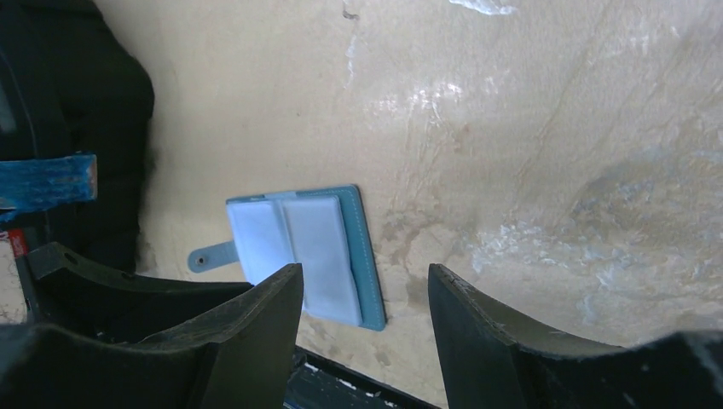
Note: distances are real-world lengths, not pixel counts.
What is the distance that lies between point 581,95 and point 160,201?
0.464 meters

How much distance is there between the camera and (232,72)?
29.2cm

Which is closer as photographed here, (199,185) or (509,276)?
(509,276)

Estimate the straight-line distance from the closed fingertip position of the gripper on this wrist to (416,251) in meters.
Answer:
0.083

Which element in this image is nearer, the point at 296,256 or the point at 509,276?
the point at 509,276

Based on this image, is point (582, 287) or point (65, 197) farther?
point (65, 197)

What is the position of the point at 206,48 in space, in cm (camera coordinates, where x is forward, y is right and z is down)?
(30.5, -13.4, -13.4)

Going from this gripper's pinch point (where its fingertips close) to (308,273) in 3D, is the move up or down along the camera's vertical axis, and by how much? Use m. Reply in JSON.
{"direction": "down", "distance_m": 0.023}

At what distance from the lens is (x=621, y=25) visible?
0.135m

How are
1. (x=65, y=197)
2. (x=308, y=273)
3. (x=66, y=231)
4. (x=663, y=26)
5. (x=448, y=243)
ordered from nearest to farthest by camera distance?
(x=663, y=26) < (x=448, y=243) < (x=308, y=273) < (x=65, y=197) < (x=66, y=231)

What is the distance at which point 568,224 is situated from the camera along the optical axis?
16.6cm

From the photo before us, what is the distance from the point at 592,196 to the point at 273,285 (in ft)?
0.444

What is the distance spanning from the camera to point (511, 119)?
16.9cm

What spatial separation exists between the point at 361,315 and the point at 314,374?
0.368 feet

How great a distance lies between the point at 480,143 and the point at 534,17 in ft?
0.188

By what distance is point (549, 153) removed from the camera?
0.535 ft

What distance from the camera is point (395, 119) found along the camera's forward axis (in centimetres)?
20.9

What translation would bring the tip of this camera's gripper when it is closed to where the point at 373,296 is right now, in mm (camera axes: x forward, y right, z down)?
(104, 5, 33)

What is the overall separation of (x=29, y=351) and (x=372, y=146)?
20.1 cm

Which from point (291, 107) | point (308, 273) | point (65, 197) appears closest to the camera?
point (291, 107)

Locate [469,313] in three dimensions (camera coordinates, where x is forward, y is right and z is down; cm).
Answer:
(9.0, 2.5, 2.5)

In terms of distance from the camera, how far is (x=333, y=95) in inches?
9.15

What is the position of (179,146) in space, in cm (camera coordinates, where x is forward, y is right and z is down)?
(38.4, -19.7, -6.5)

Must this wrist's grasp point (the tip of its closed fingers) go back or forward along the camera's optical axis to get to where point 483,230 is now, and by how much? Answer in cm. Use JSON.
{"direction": "forward", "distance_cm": 4.6}

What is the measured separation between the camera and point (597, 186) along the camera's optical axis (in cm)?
15.5

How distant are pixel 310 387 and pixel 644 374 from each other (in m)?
0.352

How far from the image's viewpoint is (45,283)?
0.163 m
